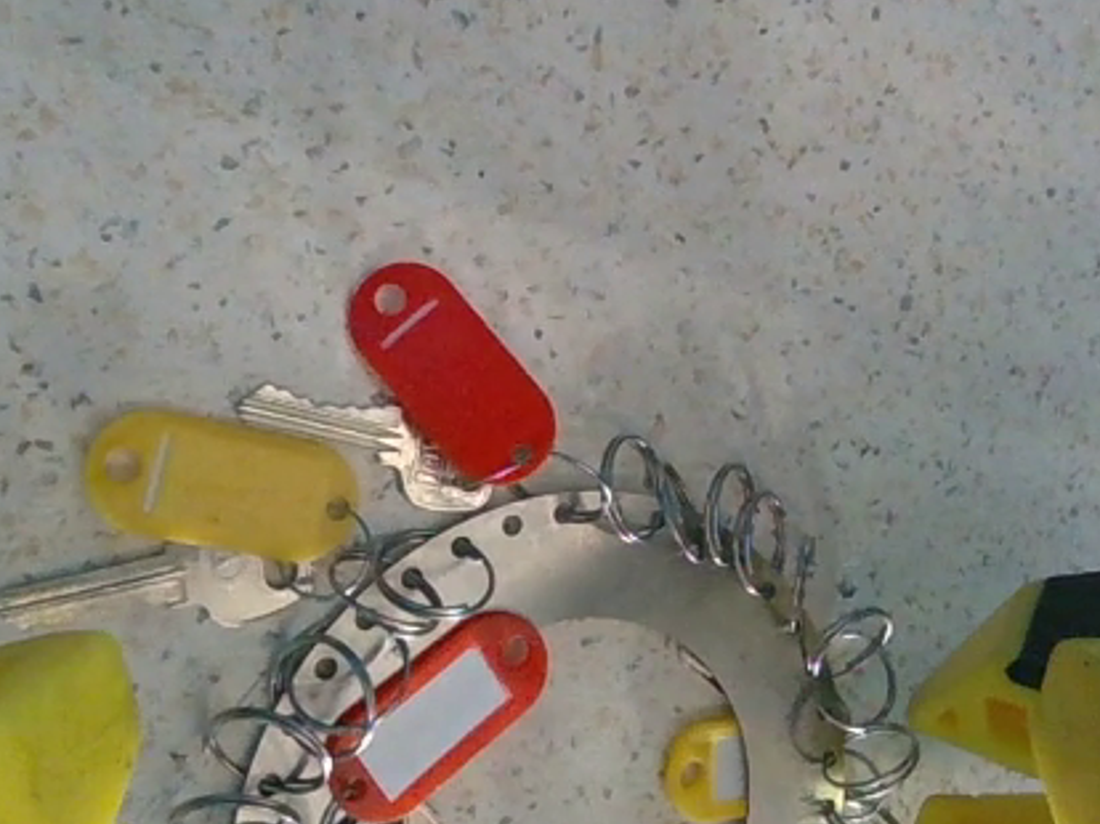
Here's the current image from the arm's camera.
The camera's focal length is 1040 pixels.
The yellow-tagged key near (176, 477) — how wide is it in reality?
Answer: About 2.2 centimeters.
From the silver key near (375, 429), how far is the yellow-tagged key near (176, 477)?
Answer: Looks like 3.8 centimeters.
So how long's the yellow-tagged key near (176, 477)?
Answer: I'd put the yellow-tagged key near (176, 477) at 4.6 centimeters.
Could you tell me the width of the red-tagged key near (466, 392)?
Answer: About 2.3 centimeters across.
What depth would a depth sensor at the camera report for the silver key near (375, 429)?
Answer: It's about 20.2 centimeters away.
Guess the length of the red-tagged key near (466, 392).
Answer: around 4.9 centimeters
